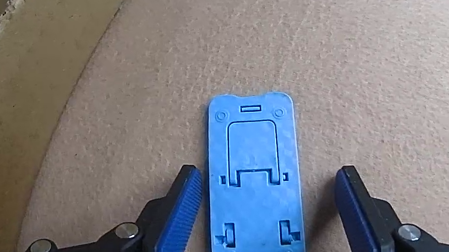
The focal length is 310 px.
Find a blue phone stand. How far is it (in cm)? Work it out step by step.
Position in the image: (255, 185)
Edges: (208, 187), (300, 182)
Size in pixels = sqrt((300 - 208)**2 + (187 - 182)**2) = 92 px
True size ~ 3.7 cm
Depth = focal length * true size / size in pixels = 310 * 3.7 / 92 = 12.5 cm
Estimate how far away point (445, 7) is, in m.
0.158
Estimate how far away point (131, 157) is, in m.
0.128
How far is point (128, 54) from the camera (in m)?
0.146
